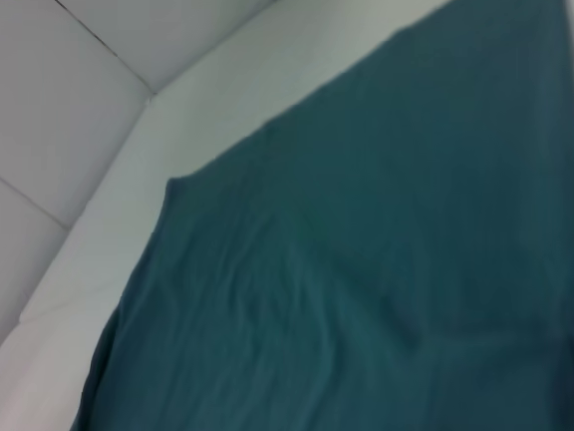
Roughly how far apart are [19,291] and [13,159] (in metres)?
0.234

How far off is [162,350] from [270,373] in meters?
0.169

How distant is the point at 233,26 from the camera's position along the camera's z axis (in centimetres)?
114.4

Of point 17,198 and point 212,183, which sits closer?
point 212,183

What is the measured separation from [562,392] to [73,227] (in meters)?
0.971

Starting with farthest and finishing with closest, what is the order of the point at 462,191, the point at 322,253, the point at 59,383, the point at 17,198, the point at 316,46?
1. the point at 17,198
2. the point at 316,46
3. the point at 59,383
4. the point at 322,253
5. the point at 462,191

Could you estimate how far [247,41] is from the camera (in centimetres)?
105.0

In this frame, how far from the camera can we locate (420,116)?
1.646 ft

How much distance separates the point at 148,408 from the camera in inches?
19.91

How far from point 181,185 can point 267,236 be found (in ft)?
0.943

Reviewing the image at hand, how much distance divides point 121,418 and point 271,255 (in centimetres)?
19.0

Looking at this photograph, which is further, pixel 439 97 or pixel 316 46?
pixel 316 46

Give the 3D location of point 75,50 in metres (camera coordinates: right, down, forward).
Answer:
(-0.418, -0.325, 1.201)

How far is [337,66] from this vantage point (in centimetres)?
69.5

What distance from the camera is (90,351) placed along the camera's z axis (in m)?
0.685

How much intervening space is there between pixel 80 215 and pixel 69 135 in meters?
0.157

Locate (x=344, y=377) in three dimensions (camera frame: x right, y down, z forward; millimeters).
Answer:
(35, 99, 369)

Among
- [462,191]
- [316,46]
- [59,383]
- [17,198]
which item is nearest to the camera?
[462,191]

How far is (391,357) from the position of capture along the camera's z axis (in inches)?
13.83

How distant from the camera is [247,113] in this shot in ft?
2.671

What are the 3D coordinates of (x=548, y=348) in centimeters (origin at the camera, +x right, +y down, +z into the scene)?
(12.2, 6.2, 28.4)

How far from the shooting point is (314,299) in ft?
1.446

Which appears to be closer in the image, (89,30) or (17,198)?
(17,198)
